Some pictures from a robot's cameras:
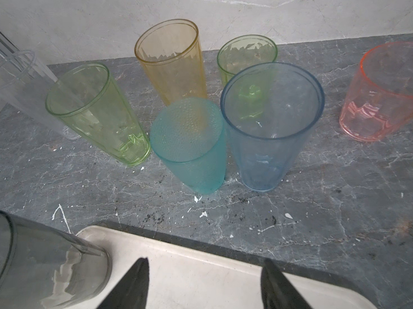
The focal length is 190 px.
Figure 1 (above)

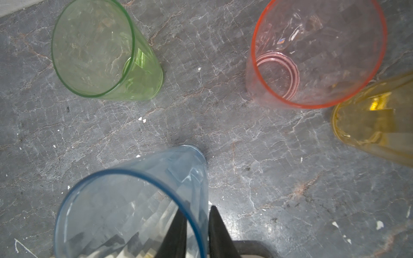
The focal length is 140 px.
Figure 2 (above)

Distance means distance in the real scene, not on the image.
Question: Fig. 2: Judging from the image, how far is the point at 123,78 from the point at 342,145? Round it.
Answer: approx 26 cm

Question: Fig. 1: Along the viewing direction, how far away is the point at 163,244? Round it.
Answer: 25 cm from the camera.

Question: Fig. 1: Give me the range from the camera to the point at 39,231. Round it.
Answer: Its depth is about 17 cm.

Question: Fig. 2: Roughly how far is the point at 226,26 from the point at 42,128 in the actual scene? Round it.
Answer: Somewhere around 33 cm.

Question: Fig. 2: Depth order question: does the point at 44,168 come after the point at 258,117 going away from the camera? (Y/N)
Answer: Y

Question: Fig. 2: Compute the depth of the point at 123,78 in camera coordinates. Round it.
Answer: Approximately 12 cm.

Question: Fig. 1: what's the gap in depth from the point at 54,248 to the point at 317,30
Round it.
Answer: 22 cm farther.

